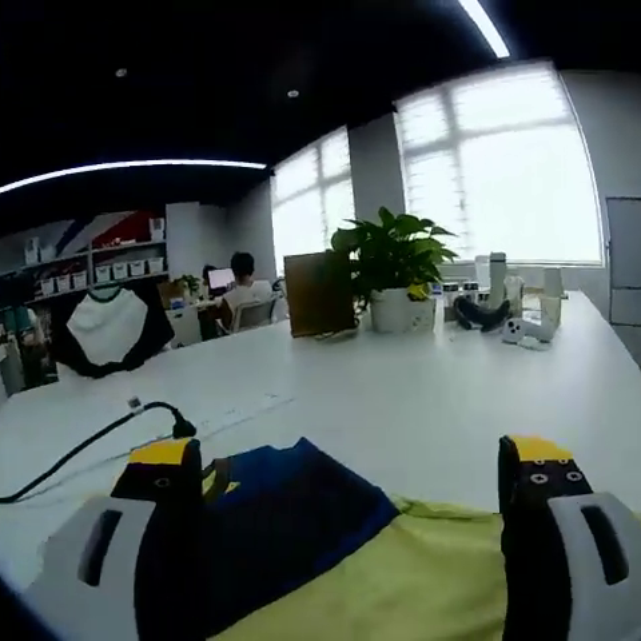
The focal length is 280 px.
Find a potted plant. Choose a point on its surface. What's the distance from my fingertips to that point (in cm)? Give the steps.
Where the fingertips would meet: at (347, 425), depth ≈ 12.4 cm
Potted plant: at (401, 253), depth ≈ 77.2 cm
Forward = object depth - fingertip depth = 77.2 - 12.4 = 64.8 cm
Right of the fingertips ≈ 13.8 cm
Down from the fingertips ≈ -23.1 cm
Straight-line distance = √(forward² + right² + down²) = √(64.8² + 13.8² + (-23.1)²) = 70.2 cm
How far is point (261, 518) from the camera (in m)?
0.19
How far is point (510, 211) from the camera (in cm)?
190.9
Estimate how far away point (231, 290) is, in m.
2.40
